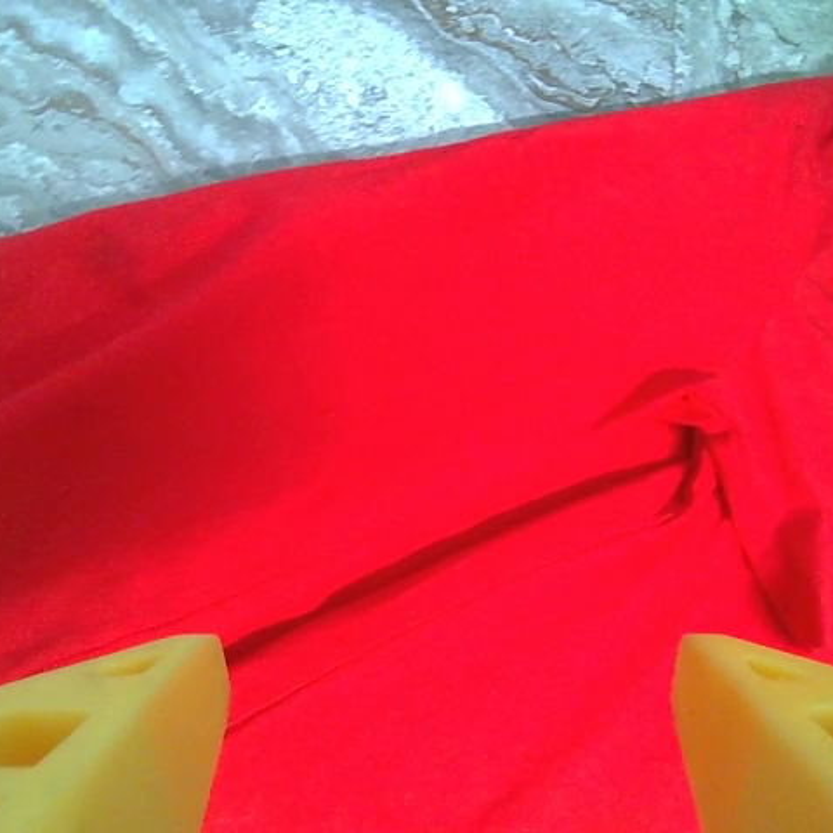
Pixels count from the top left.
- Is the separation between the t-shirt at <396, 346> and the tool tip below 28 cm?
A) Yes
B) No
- A
